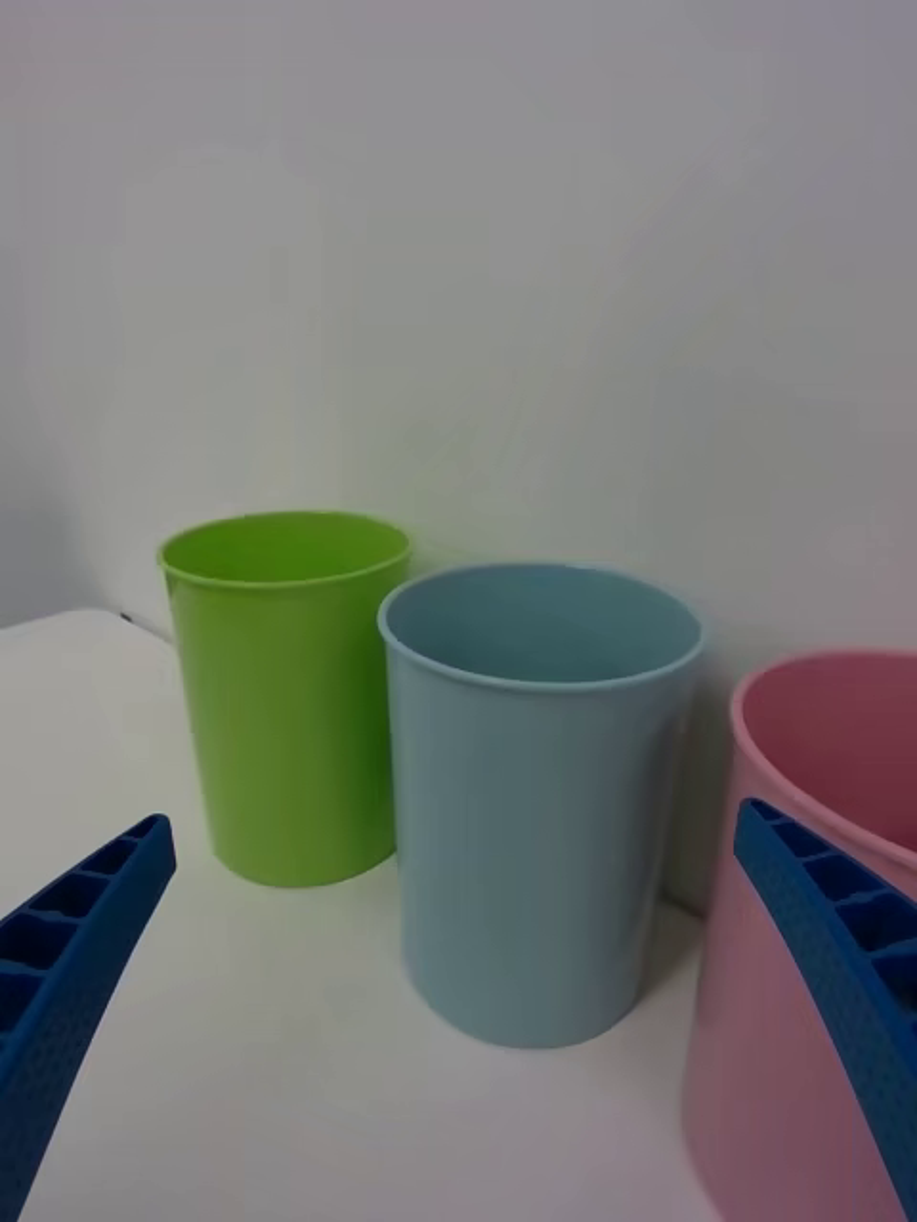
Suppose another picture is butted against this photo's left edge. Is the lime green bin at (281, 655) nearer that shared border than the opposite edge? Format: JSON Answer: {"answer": "yes"}
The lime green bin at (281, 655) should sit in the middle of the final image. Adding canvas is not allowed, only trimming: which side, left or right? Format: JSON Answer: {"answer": "right"}
